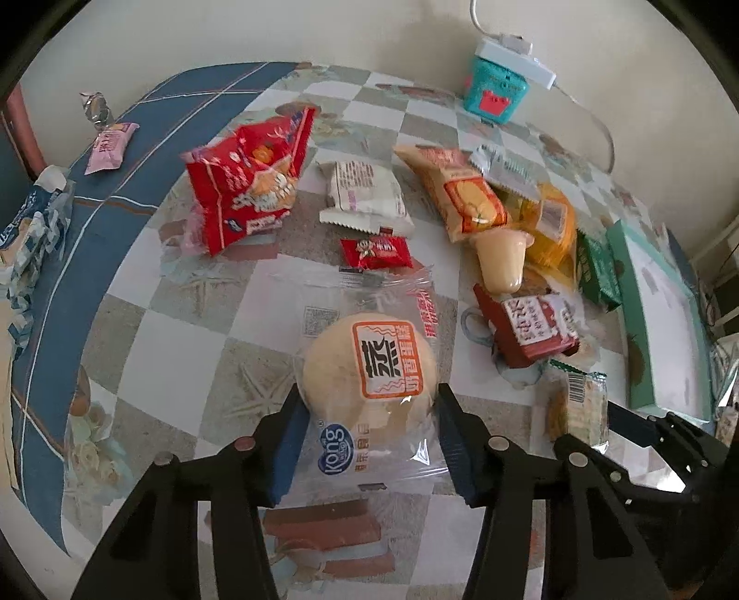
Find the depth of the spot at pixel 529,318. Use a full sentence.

Relative to the camera, the spot at pixel 529,318 sits at a depth of 15.7 cm.

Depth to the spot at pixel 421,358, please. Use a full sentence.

The distance from the camera to the spot at pixel 421,358 is 11.1 cm.

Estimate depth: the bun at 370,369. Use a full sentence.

The distance from the camera to the bun at 370,369 is 10.1 cm.

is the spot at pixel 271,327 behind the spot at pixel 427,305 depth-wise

Yes

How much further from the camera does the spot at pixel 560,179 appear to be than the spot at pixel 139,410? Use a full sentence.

In this image, the spot at pixel 560,179 is behind the spot at pixel 139,410 by roughly 16.4 cm.

